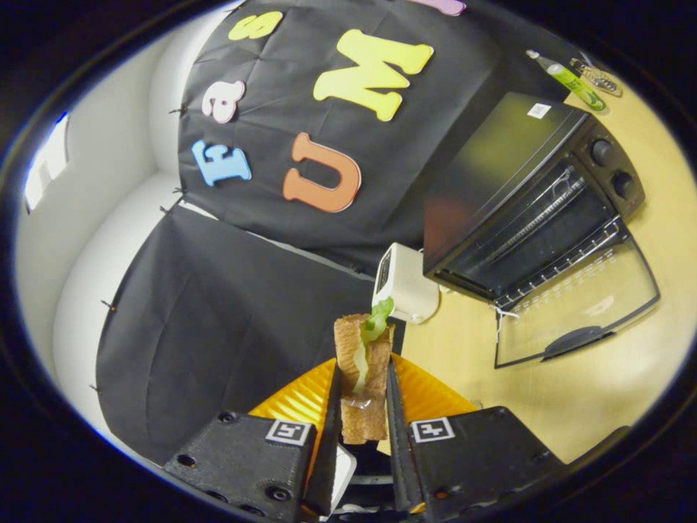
Prompt: Looking at this photo, what's the depth of the sandwich @ column 362, row 377? A rough figure will do.
Response: 12 centimetres

Prompt: Say the depth of point column 428, row 104. A rough figure will do.
Response: 50 centimetres

Prompt: Is point column 169, row 206 nearer the camera than point column 310, row 357 is? (yes/no)
Response: No

Prompt: Estimate the camera's range to the orange plate @ column 427, row 396. A rough figure will do.
Response: 8 centimetres

Prompt: Give me the range from the camera to point column 221, row 265. A rough figure will do.
Response: 97 centimetres

